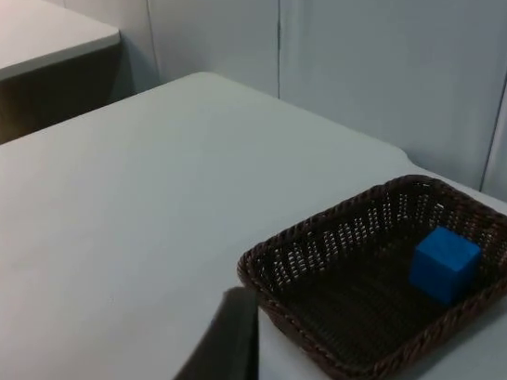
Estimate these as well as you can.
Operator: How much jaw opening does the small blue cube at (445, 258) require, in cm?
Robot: 7 centimeters
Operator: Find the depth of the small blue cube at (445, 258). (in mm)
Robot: 582 millimeters
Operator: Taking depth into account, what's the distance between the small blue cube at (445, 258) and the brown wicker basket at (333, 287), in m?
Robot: 0.12 meters
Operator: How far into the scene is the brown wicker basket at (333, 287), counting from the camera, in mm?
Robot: 625 millimeters
